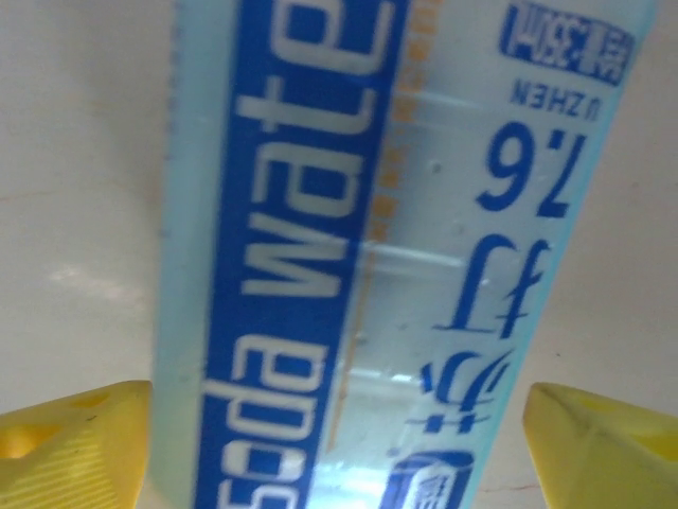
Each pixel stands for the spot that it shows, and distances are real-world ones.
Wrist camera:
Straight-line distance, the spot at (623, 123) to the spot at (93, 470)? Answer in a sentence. The distance separating the spot at (623, 123) and the spot at (93, 470) is roughly 5.2 inches.
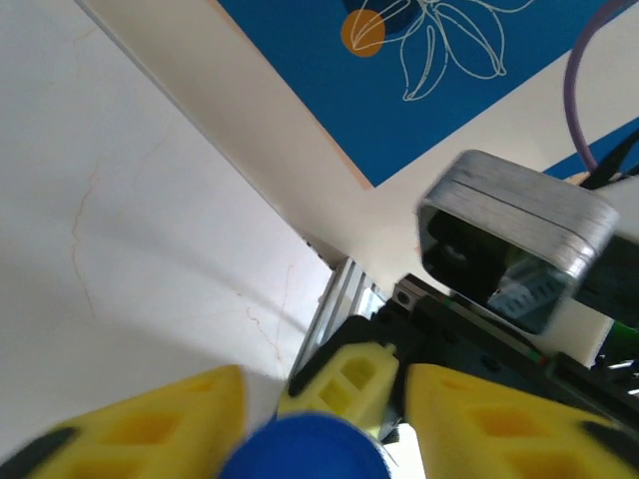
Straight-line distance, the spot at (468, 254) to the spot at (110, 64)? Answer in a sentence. The distance separating the spot at (468, 254) and the spot at (110, 64) is roughly 23.0 inches.
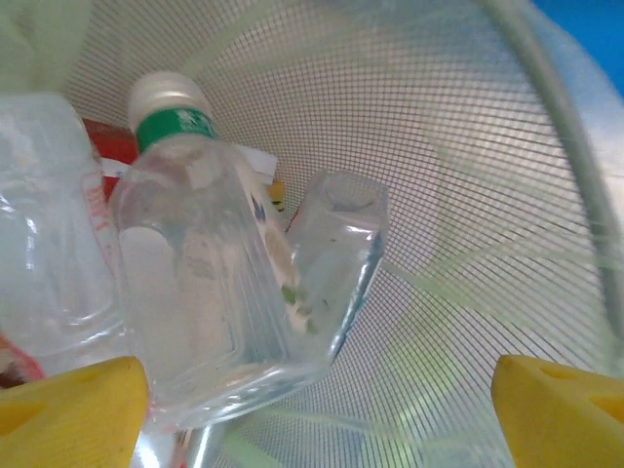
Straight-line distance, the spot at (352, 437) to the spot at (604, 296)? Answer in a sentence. The distance separating the spot at (352, 437) and the spot at (604, 296) is roughly 5.6 inches.
